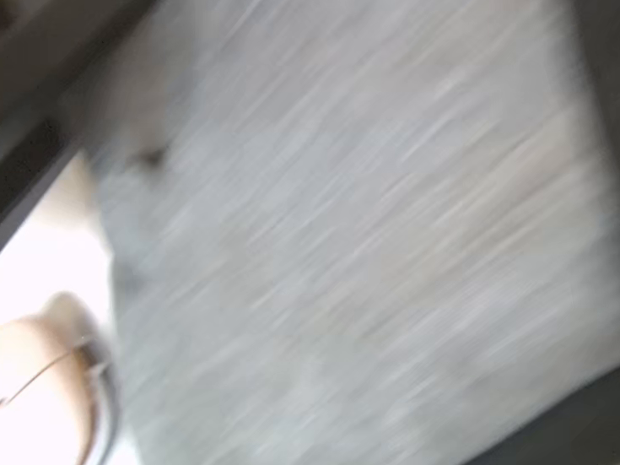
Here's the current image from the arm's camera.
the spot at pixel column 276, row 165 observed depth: 11.3 centimeters
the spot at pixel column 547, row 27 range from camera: 7.9 centimeters
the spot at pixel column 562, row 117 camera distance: 7.8 centimeters
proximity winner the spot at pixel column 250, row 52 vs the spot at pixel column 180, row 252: the spot at pixel column 250, row 52
